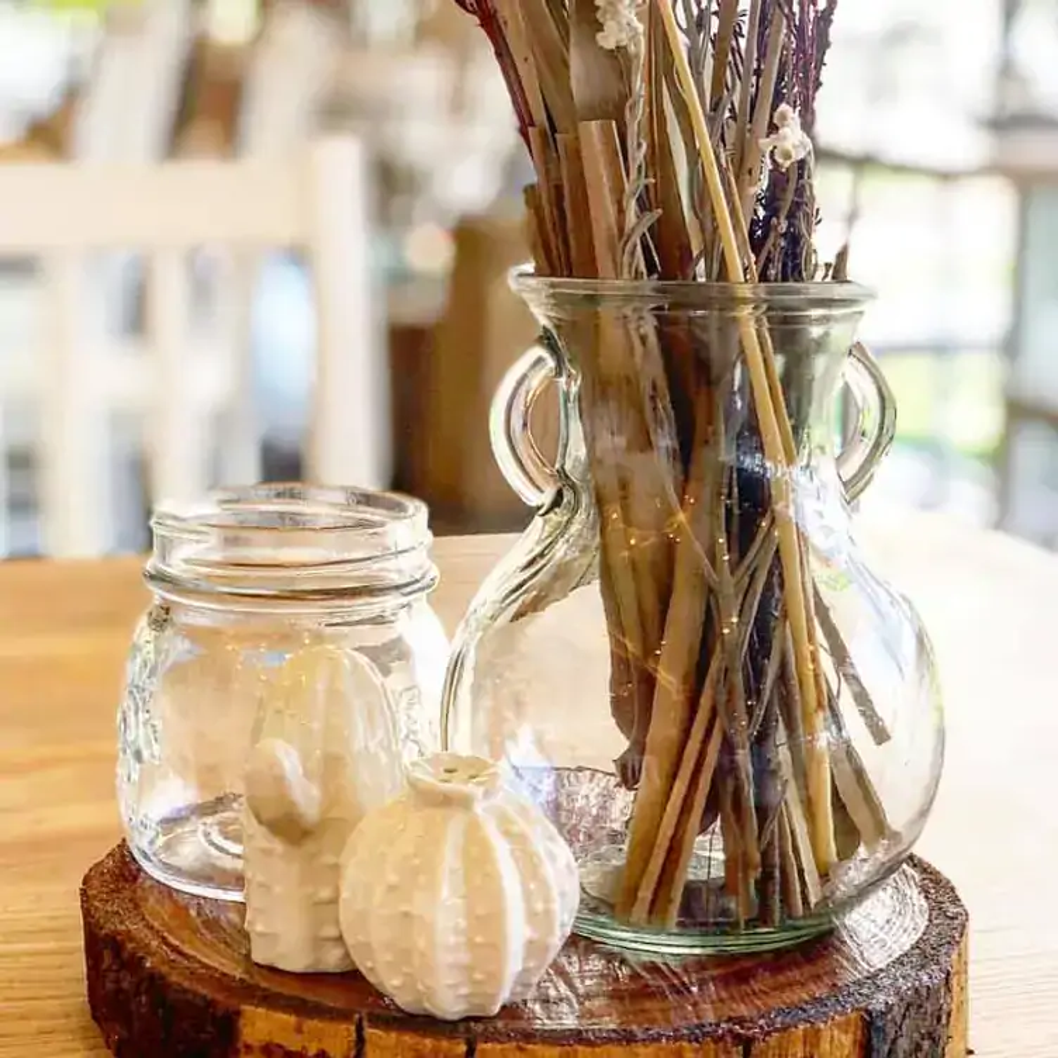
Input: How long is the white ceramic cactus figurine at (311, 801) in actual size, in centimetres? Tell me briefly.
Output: In real life, the white ceramic cactus figurine at (311, 801) is about 7.9 centimetres long.
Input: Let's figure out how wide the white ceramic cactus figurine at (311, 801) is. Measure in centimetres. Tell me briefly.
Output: The breadth of the white ceramic cactus figurine at (311, 801) is about 3.6 centimetres.
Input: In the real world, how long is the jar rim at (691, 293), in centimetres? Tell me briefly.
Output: The physical length of the jar rim at (691, 293) comes to roughly 8.7 centimetres.
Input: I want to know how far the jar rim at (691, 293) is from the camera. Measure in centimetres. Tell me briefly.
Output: The jar rim at (691, 293) is at a depth of 60.5 centimetres.
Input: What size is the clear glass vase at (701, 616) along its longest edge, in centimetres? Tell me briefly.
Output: From one end to the other, the clear glass vase at (701, 616) is roughly 16.3 centimetres.
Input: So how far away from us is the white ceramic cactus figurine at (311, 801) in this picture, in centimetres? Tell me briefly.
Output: The white ceramic cactus figurine at (311, 801) has a depth from the camera of 62.0 centimetres.
